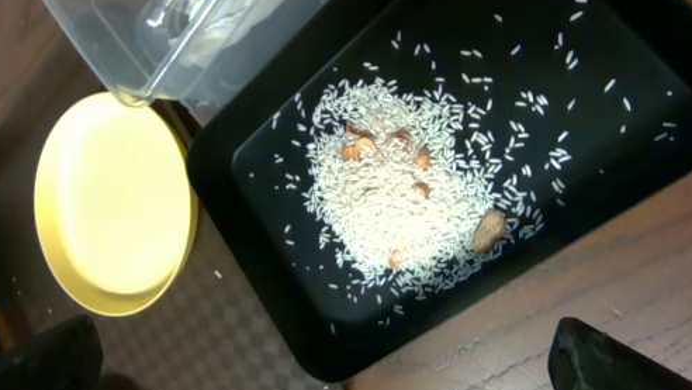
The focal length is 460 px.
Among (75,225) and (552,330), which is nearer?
(552,330)

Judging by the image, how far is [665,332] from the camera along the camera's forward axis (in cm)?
24.8

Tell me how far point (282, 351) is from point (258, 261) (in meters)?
0.072

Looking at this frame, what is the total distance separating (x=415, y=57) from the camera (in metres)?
0.289

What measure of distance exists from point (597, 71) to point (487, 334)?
6.39 inches

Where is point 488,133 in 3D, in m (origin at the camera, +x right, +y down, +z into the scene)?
(0.084, -0.037, 0.275)

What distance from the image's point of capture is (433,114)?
0.286 m

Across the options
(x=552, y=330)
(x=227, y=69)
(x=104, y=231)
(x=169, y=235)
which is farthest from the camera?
(x=104, y=231)

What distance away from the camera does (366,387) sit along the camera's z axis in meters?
0.313

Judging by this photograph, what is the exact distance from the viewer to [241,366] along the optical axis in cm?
34.8

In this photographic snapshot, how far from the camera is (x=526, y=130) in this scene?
0.876 ft

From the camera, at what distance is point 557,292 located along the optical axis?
0.874ft

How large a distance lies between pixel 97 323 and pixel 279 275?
0.686 feet

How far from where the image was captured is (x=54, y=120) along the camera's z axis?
0.420m

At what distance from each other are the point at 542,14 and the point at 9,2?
0.507 metres

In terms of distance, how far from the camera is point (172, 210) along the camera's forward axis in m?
0.365

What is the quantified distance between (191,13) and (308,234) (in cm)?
18.9

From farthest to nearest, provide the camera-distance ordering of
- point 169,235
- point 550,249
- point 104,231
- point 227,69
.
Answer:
point 104,231 > point 169,235 > point 227,69 > point 550,249

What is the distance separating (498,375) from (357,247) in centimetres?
11.5

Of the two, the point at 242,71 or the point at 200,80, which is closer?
the point at 200,80

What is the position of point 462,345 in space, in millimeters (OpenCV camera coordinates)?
(72, 93, 288)

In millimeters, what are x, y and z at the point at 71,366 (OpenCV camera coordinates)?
(-51, 32, 82)
